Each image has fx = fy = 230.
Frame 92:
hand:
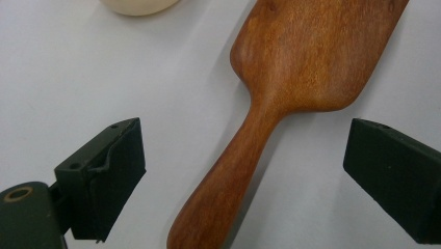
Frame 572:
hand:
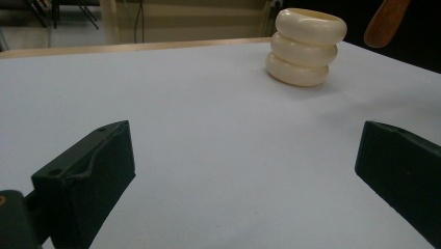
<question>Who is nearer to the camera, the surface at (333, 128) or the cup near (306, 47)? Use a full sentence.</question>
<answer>Between the surface at (333, 128) and the cup near (306, 47), the one that comes first in depth is the surface at (333, 128).</answer>
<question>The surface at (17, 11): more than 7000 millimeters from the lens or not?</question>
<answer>no</answer>
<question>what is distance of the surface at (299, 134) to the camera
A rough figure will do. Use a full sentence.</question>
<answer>The distance from the camera to the surface at (299, 134) is 256 millimeters.</answer>
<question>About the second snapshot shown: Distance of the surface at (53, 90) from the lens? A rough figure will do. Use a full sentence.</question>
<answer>Seen from the camera, the surface at (53, 90) lies at a depth of 264 millimeters.</answer>
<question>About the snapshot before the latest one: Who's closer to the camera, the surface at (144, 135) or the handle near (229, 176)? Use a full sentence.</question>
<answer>The surface at (144, 135) and the handle near (229, 176) differ in depth, and the closer of them is the handle near (229, 176).</answer>
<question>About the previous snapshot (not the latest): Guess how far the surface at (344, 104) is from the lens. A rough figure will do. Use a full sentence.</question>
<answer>The surface at (344, 104) sits 126 millimeters from the camera.</answer>
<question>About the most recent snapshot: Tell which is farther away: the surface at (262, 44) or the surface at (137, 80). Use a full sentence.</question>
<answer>Comparing how far the surface at (262, 44) and the surface at (137, 80) are from the camera, the farther is the surface at (262, 44).</answer>
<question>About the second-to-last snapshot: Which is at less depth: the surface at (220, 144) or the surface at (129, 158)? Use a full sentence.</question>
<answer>Between the surface at (220, 144) and the surface at (129, 158), the one more in the foreground is the surface at (129, 158).</answer>
